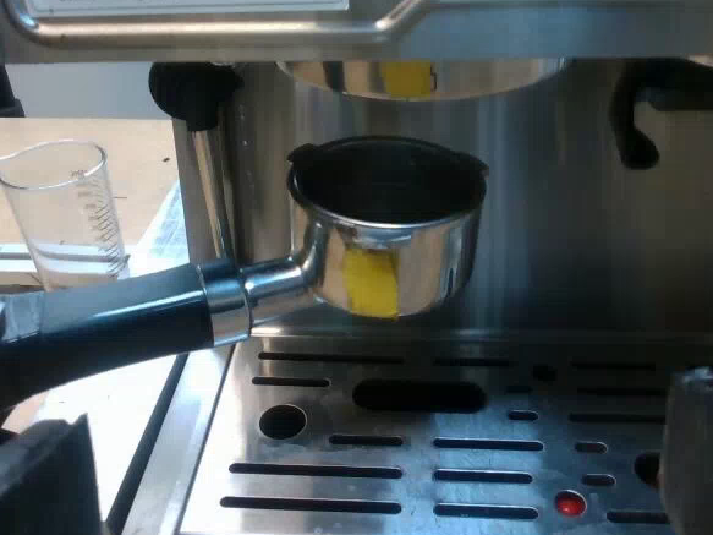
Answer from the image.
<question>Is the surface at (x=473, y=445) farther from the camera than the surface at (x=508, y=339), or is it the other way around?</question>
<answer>the surface at (x=508, y=339)</answer>
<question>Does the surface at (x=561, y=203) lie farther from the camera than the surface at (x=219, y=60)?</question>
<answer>Yes.</answer>
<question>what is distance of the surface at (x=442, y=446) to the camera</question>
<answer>Maybe 29.2 centimeters.</answer>
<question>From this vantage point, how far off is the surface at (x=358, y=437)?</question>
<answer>Around 29.8 centimeters.</answer>
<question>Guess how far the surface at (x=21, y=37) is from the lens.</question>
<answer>It's about 16.9 centimeters away.</answer>
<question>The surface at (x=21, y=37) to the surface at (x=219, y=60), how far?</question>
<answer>That's roughly 4.4 centimeters.</answer>
